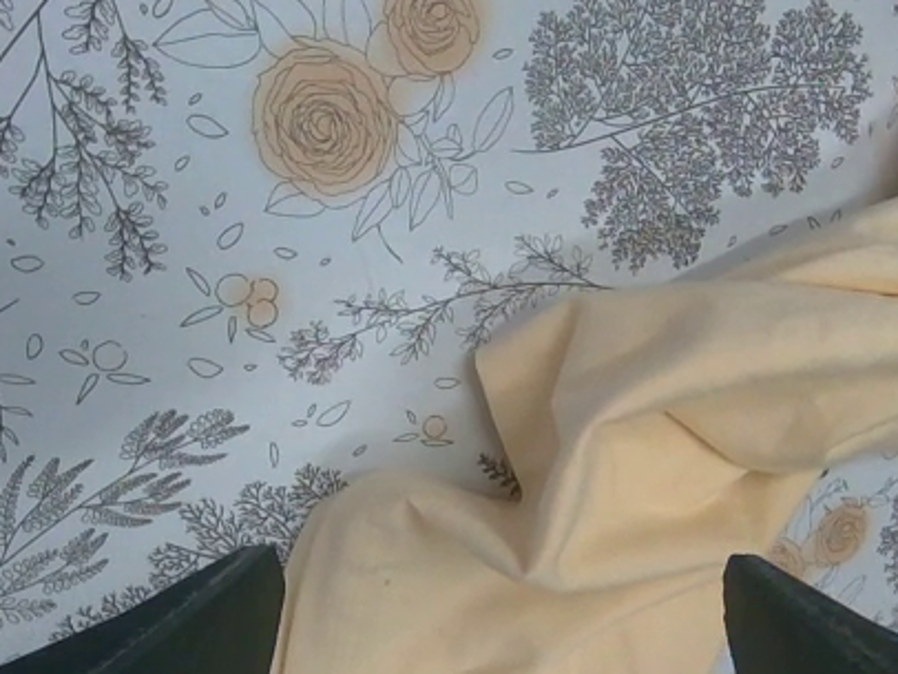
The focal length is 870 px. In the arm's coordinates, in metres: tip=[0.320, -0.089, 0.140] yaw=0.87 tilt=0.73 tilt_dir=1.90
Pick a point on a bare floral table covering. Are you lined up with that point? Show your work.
Bare floral table covering: pixel (186, 204)
Where the gripper would land if it went straight down: (330, 423)
Offset right in the image ≈ -0.035 m
Offset up in the image ≈ 0.062 m
Image right, in the arm's axes = (cos(yaw), sin(yaw)) = (cos(0.87), sin(0.87)) = (0.645, 0.764)
Image up, in the arm's axes = (-sin(yaw), cos(yaw)) = (-0.764, 0.645)
Move = offset right × image right + offset up × image up = -0.035 × (0.645, 0.764) + 0.062 × (-0.764, 0.645) = (-0.070, 0.013) m
Target = tip + move = (0.320, -0.089) + (-0.070, 0.013) = (0.250, -0.076) m
Distance to move = √((-0.070)² + 0.013²) = 0.071 m
Lined up (within 0.02 m)? 0.071 ≥ 0.02, so no
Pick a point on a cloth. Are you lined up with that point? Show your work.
Cloth: pixel (476, 644)
Where the gripper would land if it went straight down: (330, 423)
Offset right in the image ≈ 0.039 m
Offset up in the image ≈ -0.073 m
Image right, in the arm's axes = (cos(yaw), sin(yaw)) = (cos(0.87), sin(0.87)) = (0.645, 0.764)
Image up, in the arm's axes = (-sin(yaw), cos(yaw)) = (-0.764, 0.645)
Move = offset right × image right + offset up × image up = 0.039 × (0.645, 0.764) + (-0.073) × (-0.764, 0.645) = (0.081, -0.017) m
Target = tip + move = (0.320, -0.089) + (0.081, -0.017) = (0.401, -0.106) m
Distance to move = √(0.081² + (-0.017)²) = 0.083 m
Lined up (within 0.02 m)? 0.083 ≥ 0.02, so no
